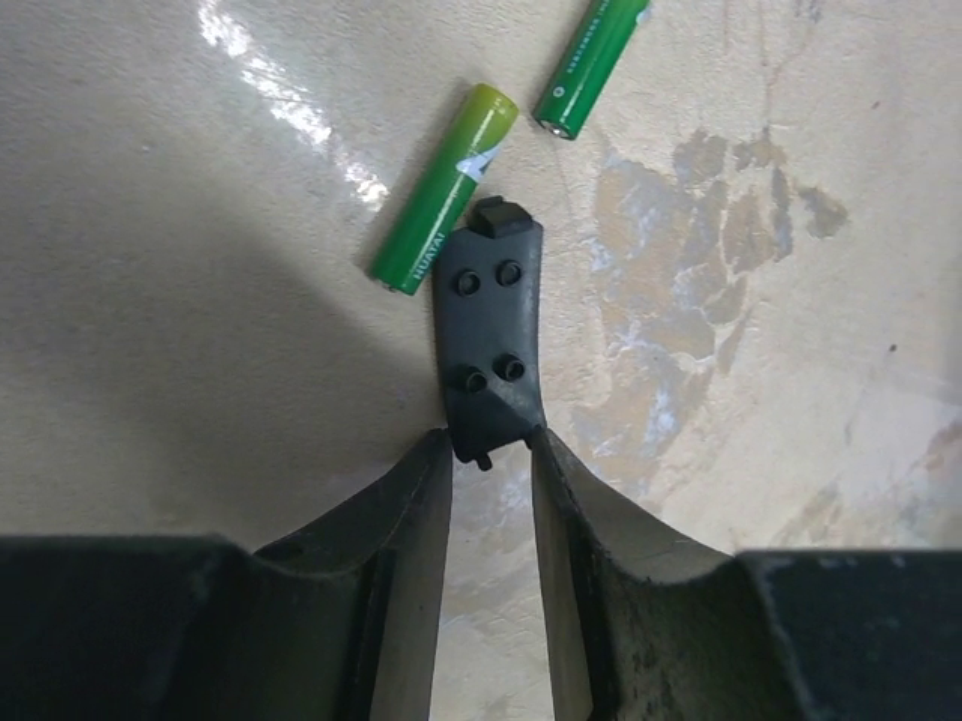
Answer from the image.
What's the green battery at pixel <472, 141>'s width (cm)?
In reality, the green battery at pixel <472, 141> is 1 centimetre wide.
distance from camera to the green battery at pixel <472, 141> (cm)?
The distance between the lens and the green battery at pixel <472, 141> is 11 centimetres.
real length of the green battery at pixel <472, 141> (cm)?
The physical length of the green battery at pixel <472, 141> comes to roughly 4 centimetres.
